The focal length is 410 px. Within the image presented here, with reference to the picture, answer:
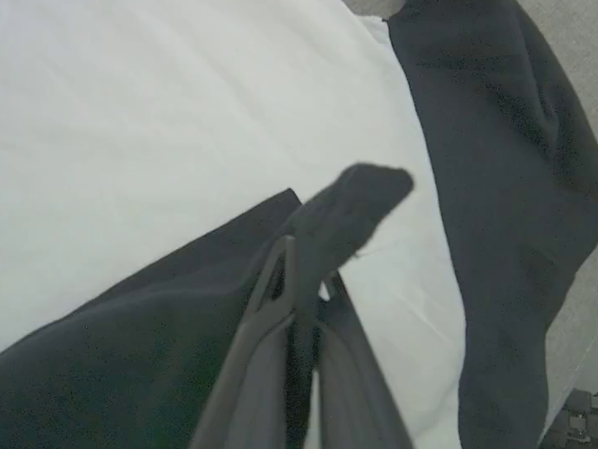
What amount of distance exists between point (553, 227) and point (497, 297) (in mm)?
51

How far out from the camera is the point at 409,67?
0.212 metres

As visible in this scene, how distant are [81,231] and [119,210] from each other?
16mm

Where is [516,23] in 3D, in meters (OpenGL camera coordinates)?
(0.115, 0.107, -0.215)

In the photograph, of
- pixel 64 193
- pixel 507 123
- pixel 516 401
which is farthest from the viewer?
pixel 507 123

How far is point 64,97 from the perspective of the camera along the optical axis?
15.7 centimetres

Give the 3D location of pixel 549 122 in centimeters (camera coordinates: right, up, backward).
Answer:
(13.2, 5.4, -21.6)

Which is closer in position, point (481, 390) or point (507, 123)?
point (481, 390)

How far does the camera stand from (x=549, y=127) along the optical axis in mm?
215

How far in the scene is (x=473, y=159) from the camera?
203 mm

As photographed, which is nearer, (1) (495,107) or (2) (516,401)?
(2) (516,401)

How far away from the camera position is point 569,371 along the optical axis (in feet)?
0.638

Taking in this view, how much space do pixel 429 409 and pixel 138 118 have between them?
169 mm

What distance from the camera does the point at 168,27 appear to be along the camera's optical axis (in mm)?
178

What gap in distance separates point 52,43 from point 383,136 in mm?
150

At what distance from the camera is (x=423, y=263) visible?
0.602 ft

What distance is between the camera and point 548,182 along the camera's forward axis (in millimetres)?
211

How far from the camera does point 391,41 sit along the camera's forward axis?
21.4 centimetres

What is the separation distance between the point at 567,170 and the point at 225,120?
0.180 m

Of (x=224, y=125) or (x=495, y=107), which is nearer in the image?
(x=224, y=125)

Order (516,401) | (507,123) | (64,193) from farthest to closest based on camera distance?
(507,123) → (516,401) → (64,193)

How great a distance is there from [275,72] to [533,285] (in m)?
0.157

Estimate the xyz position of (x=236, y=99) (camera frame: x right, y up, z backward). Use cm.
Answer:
(-2.8, 5.5, -17.7)
